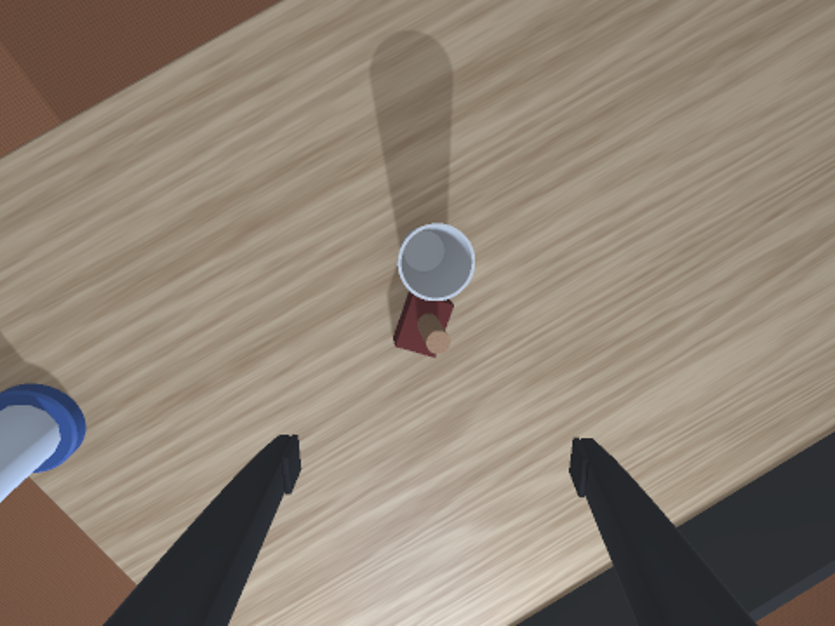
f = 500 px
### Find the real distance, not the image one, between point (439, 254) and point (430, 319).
7.8 centimetres.

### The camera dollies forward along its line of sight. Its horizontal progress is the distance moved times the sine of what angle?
16 degrees.

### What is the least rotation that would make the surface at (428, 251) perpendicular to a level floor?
90 degrees.

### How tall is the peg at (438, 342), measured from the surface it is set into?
6.4 centimetres.

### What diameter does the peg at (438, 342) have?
2.3 centimetres.

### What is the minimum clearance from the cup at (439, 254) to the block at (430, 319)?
1.3 centimetres.

